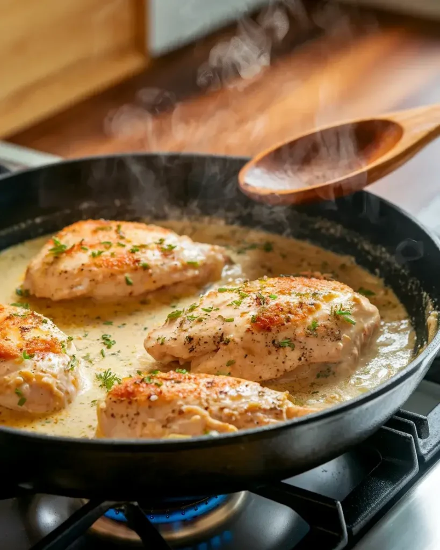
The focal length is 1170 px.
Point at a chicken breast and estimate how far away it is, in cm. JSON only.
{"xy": [268, 327], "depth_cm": 76.5}
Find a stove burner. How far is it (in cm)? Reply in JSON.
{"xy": [174, 519], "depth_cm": 70.2}
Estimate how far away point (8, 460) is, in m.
0.63
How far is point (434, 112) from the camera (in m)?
0.90
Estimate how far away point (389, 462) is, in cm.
70.9
